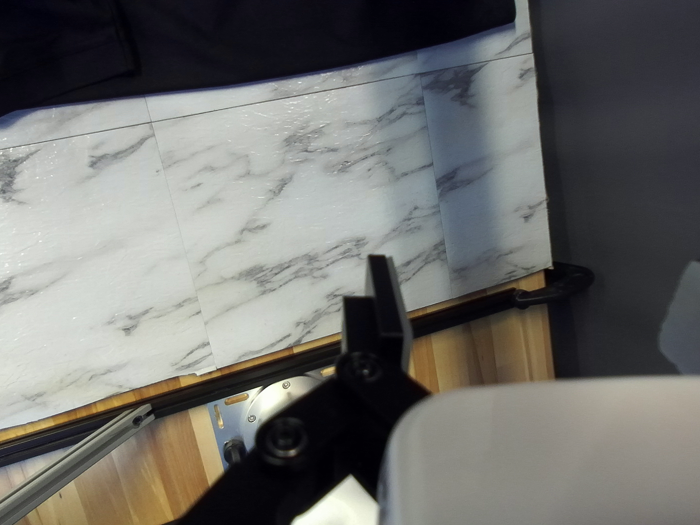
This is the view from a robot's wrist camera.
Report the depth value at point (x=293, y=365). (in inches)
Somewhere near 23.7 in.
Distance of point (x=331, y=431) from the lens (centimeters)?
About 9.8 cm from the camera.
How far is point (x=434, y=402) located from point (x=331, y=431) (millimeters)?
roughly 26 mm
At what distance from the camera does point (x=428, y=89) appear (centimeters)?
That's 60.5 cm.
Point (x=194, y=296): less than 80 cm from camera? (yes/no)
yes
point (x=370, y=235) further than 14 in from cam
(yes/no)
yes
